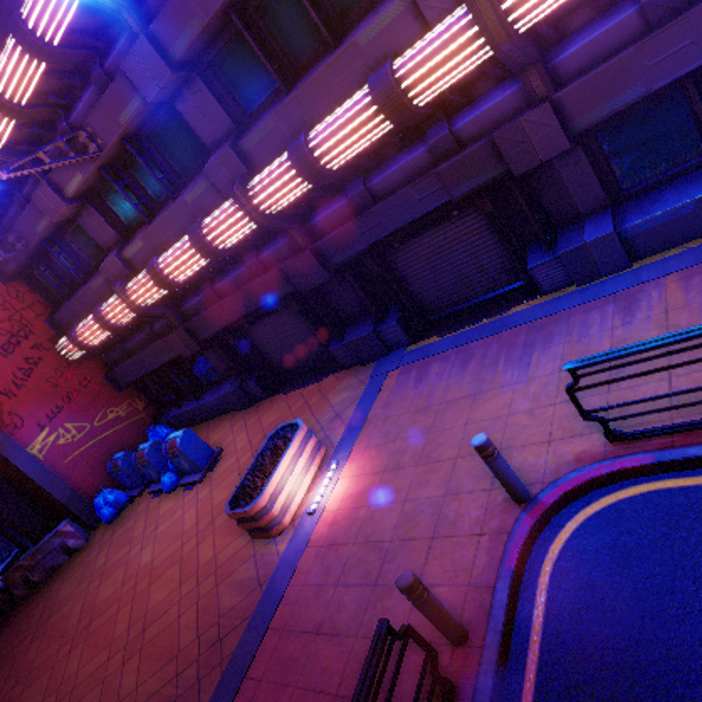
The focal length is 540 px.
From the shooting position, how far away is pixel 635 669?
465 centimetres

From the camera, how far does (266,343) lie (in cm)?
1447

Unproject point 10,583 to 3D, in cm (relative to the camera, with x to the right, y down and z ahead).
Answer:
(-990, 676, 1460)

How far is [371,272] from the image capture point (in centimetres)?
1140

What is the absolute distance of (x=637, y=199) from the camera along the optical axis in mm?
9067

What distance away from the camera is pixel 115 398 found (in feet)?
57.1

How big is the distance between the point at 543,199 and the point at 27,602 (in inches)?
651

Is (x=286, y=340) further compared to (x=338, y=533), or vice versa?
(x=286, y=340)

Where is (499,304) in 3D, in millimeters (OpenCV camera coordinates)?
(2875, -875, 10837)

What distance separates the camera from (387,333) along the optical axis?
1197 centimetres

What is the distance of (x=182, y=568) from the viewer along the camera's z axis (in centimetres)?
1043

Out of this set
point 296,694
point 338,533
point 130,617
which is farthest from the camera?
point 130,617

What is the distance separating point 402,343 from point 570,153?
4852 millimetres

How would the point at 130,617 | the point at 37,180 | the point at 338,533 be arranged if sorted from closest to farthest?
the point at 338,533, the point at 130,617, the point at 37,180

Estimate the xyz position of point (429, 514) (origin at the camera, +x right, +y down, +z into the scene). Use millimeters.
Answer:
(1060, 2282, 7395)

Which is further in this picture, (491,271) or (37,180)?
(37,180)

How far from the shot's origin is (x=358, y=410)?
36.2 ft

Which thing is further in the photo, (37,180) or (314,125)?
(37,180)

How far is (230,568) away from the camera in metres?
9.34

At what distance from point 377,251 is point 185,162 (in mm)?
4702

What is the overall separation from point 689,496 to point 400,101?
6.39m

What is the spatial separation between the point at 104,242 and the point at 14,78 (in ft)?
14.0

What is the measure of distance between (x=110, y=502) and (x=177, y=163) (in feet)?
31.7
